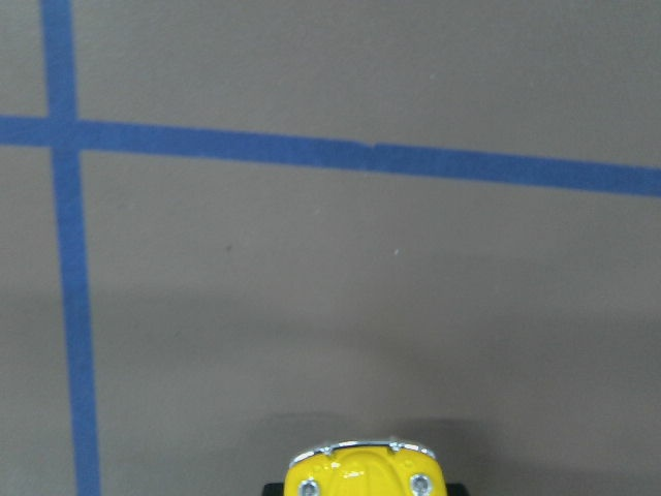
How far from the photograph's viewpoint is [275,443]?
0.628 ft

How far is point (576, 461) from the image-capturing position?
193 mm

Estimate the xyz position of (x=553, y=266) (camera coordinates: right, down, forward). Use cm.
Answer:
(8.0, 0.6, 17.3)

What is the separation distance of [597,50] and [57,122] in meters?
0.181

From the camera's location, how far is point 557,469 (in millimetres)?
194

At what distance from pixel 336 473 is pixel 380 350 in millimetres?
54

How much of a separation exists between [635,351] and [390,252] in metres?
0.101

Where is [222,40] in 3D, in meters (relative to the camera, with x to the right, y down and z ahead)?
(-0.035, -0.068, 0.156)

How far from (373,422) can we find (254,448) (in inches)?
1.93

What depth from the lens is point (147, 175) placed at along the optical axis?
16.6 centimetres

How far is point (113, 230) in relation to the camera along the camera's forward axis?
6.73 inches

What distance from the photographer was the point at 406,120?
6.36 inches

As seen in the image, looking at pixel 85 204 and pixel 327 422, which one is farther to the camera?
pixel 327 422

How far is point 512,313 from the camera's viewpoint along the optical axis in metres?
0.178

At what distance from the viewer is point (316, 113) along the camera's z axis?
16.1cm

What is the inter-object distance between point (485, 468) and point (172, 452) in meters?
0.126

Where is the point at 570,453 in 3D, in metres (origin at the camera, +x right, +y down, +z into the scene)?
(0.096, 0.081, 0.192)

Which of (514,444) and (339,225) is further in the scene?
(514,444)

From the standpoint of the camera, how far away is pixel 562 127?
6.36 inches

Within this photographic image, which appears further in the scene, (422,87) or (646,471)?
(646,471)

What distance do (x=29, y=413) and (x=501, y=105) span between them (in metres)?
0.211
